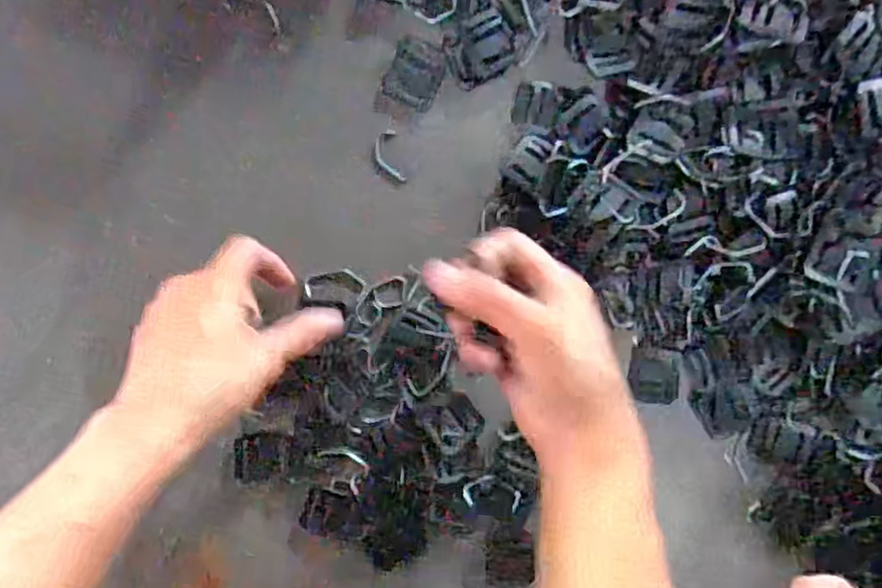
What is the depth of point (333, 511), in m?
0.428
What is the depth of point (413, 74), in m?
0.415
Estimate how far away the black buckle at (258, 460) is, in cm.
43.1
